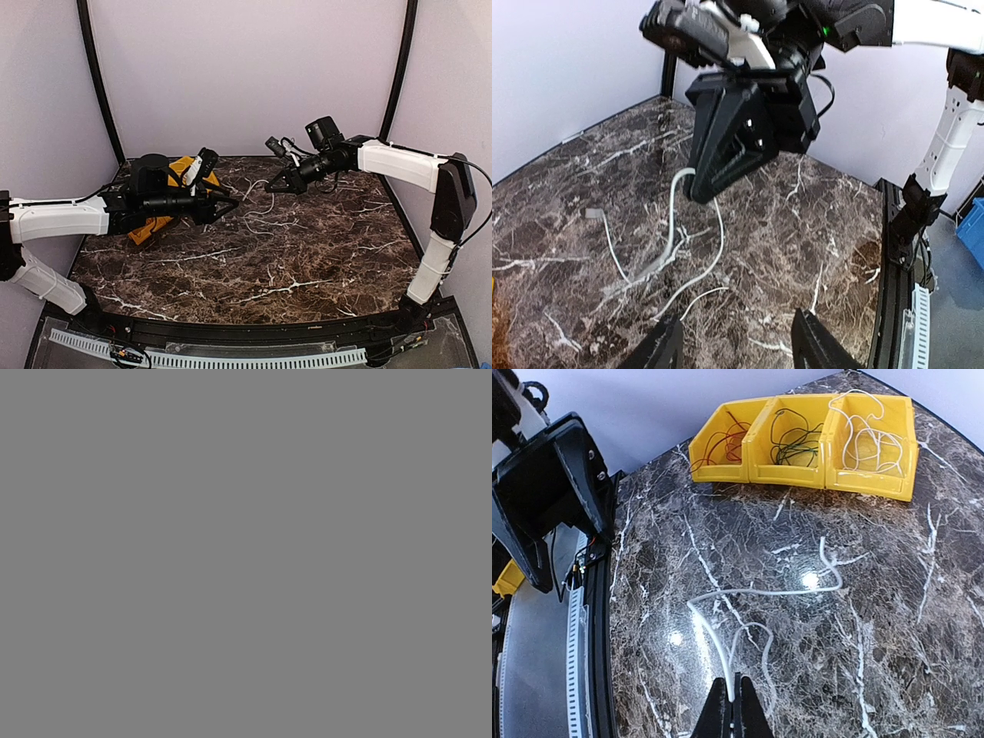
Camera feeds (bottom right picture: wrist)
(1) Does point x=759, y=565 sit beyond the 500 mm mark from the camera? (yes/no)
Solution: No
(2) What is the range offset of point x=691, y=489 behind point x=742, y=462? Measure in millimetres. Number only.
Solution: 108
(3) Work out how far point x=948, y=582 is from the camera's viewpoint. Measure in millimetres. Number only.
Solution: 235
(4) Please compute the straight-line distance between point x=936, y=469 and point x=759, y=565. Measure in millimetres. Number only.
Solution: 317
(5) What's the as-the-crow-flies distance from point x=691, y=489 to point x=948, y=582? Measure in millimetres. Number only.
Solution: 455
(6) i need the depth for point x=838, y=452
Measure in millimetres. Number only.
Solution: 328
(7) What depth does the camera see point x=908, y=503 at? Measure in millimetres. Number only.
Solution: 304
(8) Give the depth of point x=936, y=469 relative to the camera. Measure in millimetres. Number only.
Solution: 307
